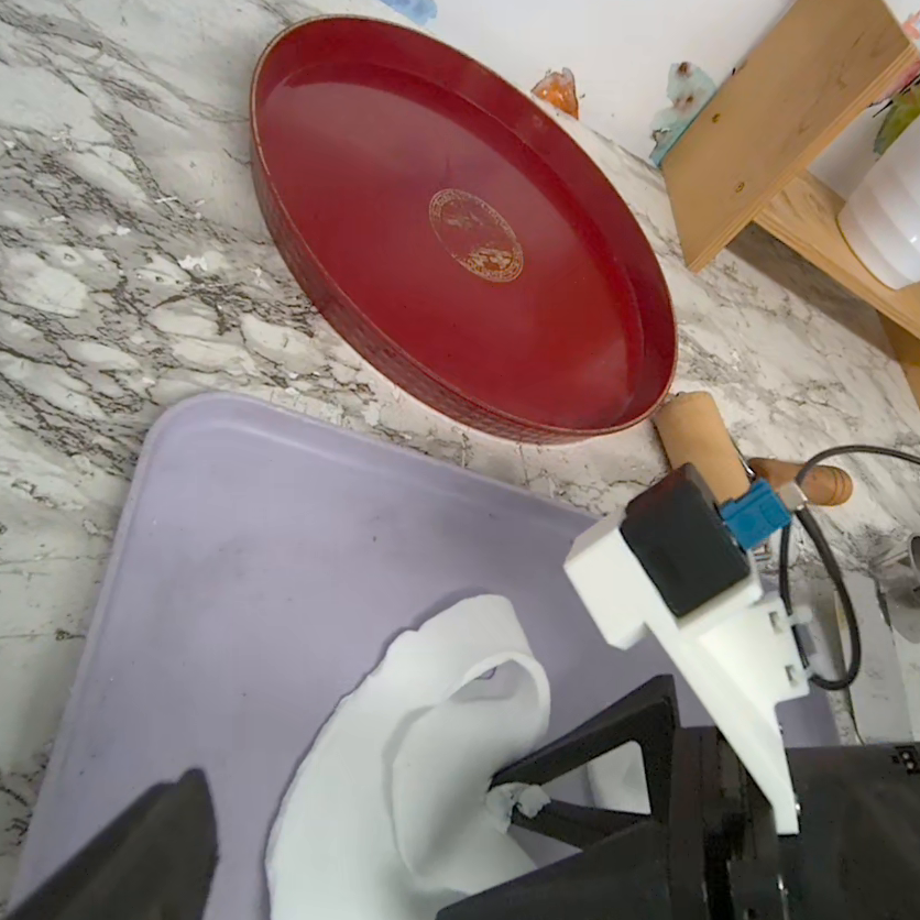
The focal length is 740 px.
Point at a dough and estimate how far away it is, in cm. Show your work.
Location: (360, 827)
Edges: (278, 808), (508, 833)
Apparent size = √((508 - 278)² + (833 - 808)²) = 231 px
Physical size ≈ 8.4 cm
Distance = focal length · physical size / apparent size = 740 · 8.4 / 231 = 26.9 cm
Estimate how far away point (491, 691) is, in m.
0.308
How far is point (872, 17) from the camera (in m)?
0.546
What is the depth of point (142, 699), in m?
0.232
